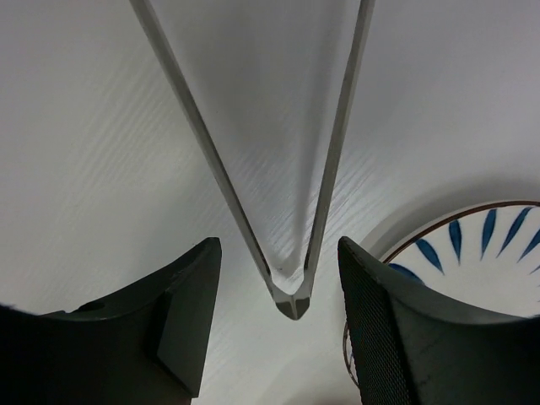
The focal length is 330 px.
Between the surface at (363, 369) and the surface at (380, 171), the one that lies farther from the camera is the surface at (380, 171).
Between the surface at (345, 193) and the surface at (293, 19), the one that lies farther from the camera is the surface at (345, 193).
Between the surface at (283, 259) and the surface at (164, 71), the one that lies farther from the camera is the surface at (283, 259).
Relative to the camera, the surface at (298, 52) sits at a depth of 17.3 cm.
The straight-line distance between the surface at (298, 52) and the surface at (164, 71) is 7.2 cm.
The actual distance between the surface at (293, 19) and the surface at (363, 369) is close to 16.0 cm.
